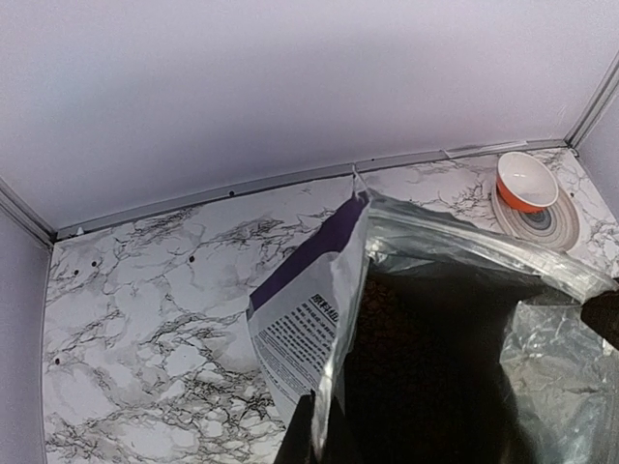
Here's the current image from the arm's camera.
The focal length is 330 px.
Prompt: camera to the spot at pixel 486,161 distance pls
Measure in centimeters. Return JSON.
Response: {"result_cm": 55.4}

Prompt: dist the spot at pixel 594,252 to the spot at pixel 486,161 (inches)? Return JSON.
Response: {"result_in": 10.9}

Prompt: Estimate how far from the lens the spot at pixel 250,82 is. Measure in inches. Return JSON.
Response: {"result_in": 15.3}

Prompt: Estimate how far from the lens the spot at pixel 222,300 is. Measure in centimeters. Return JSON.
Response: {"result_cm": 42.9}

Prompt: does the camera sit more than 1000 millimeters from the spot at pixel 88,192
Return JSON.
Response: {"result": false}

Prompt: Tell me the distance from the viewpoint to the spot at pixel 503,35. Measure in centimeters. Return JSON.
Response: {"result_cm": 37.4}

